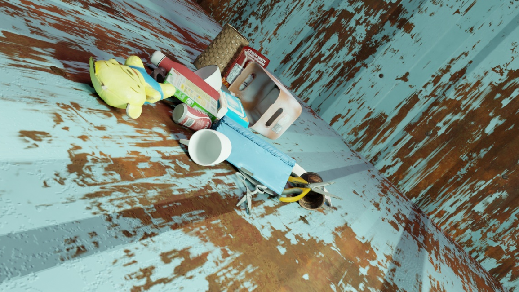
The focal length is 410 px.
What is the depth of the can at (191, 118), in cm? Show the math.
Endpoints: (173, 110), (211, 125)
Physical span ≈ 10.4 cm
Span in the image = √((211 - 173)² + (125 - 110)²) = 41 px
Distance = focal length × physical span / span in the image = 410 × 10.4 / 41 = 104.0 cm
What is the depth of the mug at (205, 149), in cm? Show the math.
Endpoints: (180, 142), (231, 143)
Physical span ≈ 11.7 cm
Span in the image = √((231 - 180)² + (143 - 142)²) = 51 px
Distance = focal length × physical span / span in the image = 410 × 11.7 / 51 = 94.1 cm
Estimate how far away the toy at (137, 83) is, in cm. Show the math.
Endpoints: (89, 59), (175, 92)
Physical span ≈ 20.1 cm
Span in the image = √((175 - 89)² + (92 - 59)²) = 92 px
Distance = focal length × physical span / span in the image = 410 × 20.1 / 92 = 89.6 cm
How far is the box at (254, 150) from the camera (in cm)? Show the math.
Endpoints: (212, 126), (289, 176)
Physical span ≈ 23.7 cm
Span in the image = √((289 - 212)² + (176 - 126)²) = 92 px
Distance = focal length × physical span / span in the image = 410 × 23.7 / 92 = 105.6 cm
